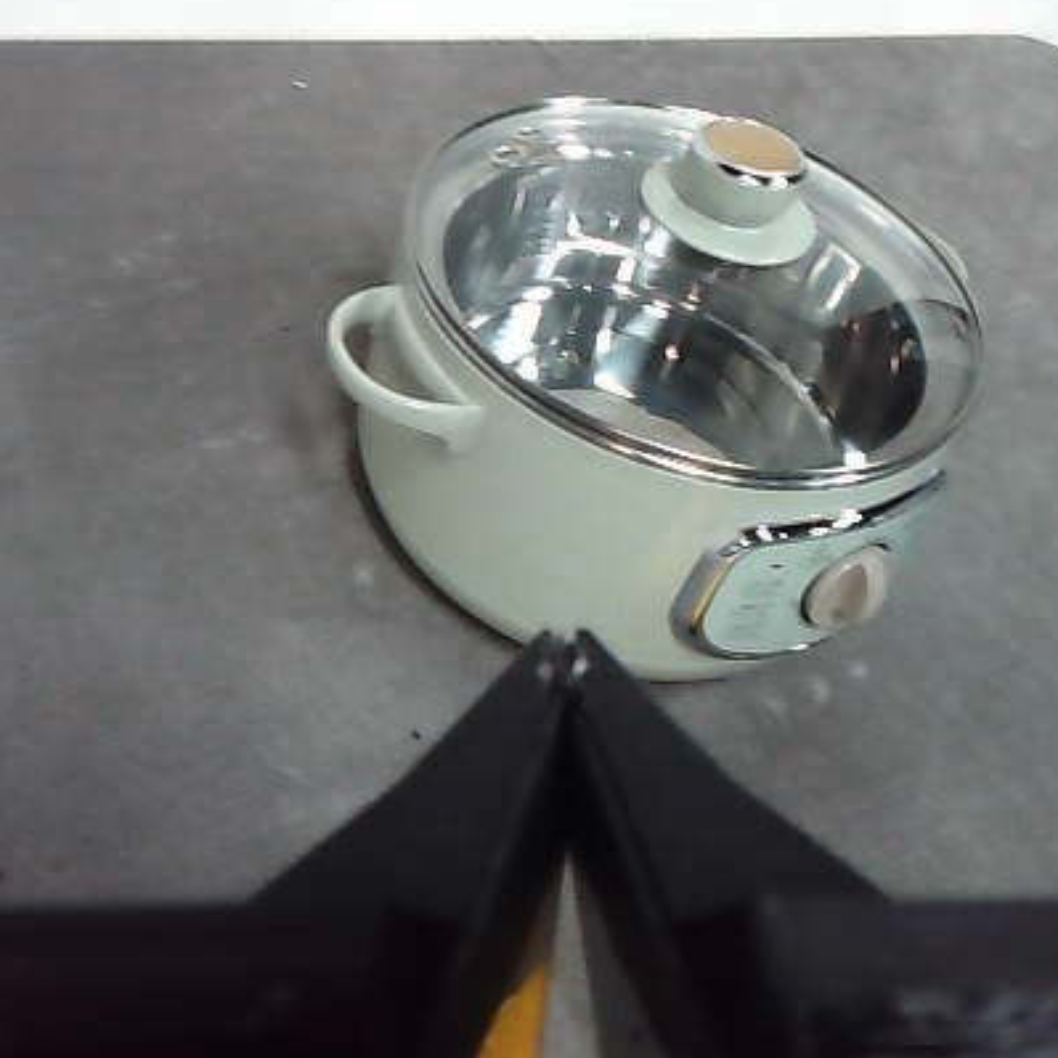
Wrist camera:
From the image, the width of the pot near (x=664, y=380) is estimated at 217 mm.
